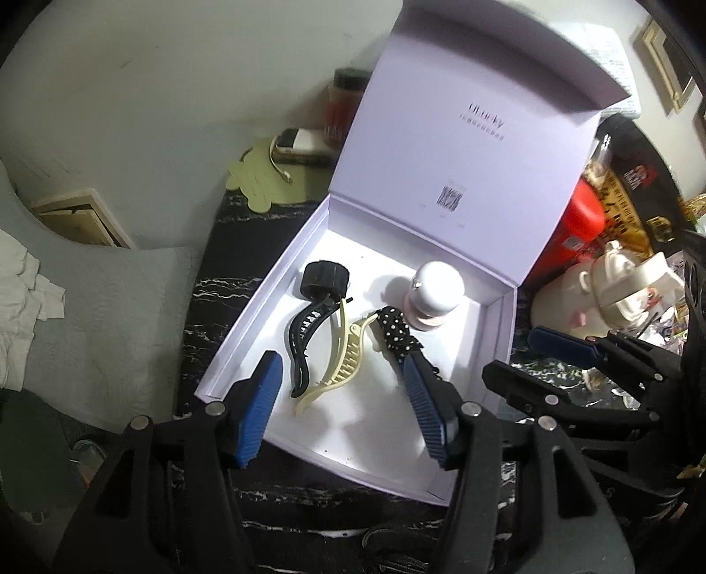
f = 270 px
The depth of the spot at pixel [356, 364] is 22.8 cm.
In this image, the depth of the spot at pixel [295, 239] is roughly 23.9 cm.
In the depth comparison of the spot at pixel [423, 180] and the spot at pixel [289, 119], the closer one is the spot at pixel [423, 180].
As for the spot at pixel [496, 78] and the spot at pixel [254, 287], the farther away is the spot at pixel [254, 287].
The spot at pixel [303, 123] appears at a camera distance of 36.8 cm.
